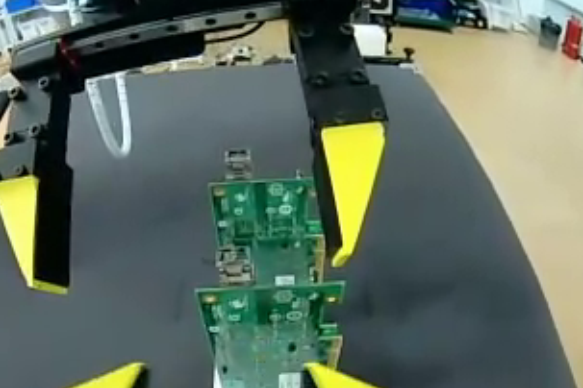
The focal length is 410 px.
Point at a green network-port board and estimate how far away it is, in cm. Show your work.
Location: (268, 331)
Edges: (212, 344), (341, 338)
Apparent size = sqrt((341 - 212)^2 + (344 - 338)^2) = 129 px
Physical size: about 6.6 cm
Depth = focal length * physical size / apparent size = 410 * 6.6 / 129 = 21.0 cm
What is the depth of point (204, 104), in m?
0.628
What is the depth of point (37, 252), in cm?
11.7
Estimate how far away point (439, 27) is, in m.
3.073
